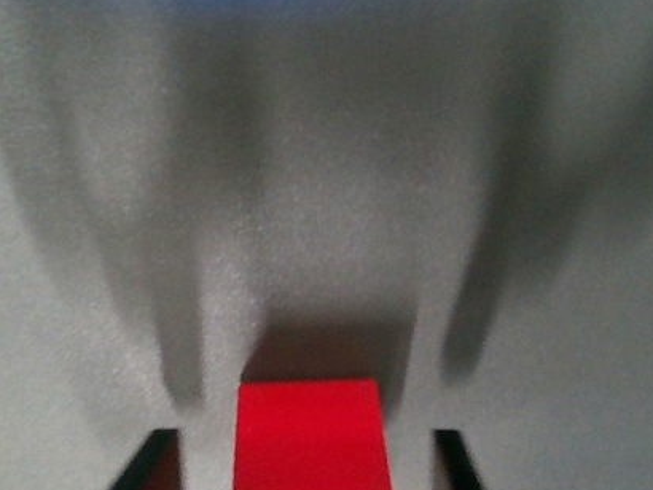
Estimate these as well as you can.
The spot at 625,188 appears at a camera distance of 0.129 m.
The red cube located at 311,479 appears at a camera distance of 0.132 m.
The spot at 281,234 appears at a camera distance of 0.131 m.
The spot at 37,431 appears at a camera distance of 0.159 m.
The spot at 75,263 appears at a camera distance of 0.132 m.
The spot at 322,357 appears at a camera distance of 0.151 m.
